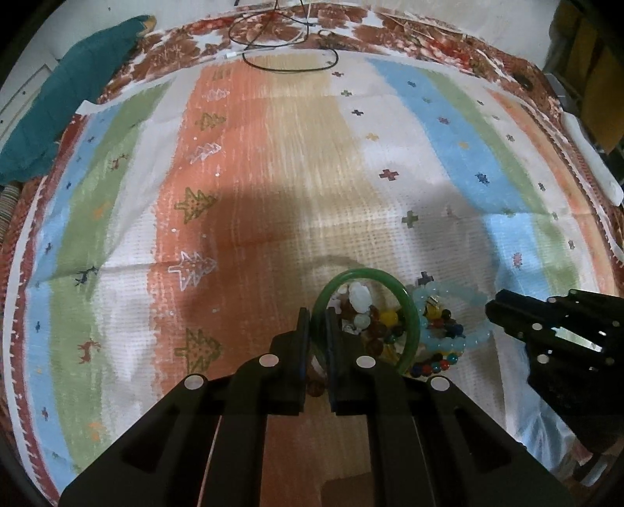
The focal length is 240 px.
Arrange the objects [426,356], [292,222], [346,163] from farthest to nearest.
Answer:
[346,163] > [292,222] > [426,356]

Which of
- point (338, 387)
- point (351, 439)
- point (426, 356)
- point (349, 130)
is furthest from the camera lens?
point (349, 130)

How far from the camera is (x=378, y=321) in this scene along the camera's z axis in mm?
163

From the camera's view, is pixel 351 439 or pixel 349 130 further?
pixel 349 130

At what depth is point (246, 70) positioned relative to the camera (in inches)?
12.30

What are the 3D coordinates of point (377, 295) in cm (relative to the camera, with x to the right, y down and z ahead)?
(5.1, 3.3, 18.3)

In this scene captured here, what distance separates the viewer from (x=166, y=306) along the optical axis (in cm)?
16.6

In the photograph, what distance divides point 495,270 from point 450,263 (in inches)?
2.35

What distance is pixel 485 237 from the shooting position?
0.657 ft

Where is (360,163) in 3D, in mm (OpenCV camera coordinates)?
(50, -93, 233)

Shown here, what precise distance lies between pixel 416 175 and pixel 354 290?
0.496 ft

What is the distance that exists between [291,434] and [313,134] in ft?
0.944

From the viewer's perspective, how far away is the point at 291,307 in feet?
0.578

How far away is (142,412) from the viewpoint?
0.126 meters

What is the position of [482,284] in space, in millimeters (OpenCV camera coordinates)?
(161, 29, 184)

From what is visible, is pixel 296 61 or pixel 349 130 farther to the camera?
pixel 296 61

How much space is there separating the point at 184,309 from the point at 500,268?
0.299 metres

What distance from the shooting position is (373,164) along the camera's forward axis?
233 millimetres

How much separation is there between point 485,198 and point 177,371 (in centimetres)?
35.6

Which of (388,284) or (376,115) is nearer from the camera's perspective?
(388,284)

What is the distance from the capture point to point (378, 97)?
294 mm

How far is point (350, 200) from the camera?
0.213 metres

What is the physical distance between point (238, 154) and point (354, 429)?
0.902ft
